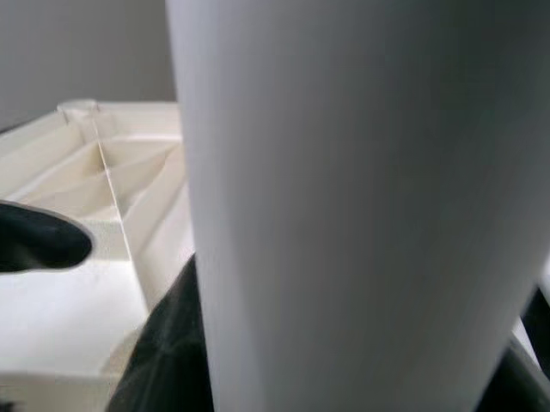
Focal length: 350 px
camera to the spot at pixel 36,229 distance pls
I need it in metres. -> 0.107 metres
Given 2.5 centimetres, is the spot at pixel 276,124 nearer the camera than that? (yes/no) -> no
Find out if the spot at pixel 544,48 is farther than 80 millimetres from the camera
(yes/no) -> no
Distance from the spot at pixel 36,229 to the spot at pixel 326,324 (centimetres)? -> 9.6 centimetres
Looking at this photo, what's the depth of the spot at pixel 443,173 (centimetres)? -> 4.9 centimetres
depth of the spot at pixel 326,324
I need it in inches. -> 2.4 inches
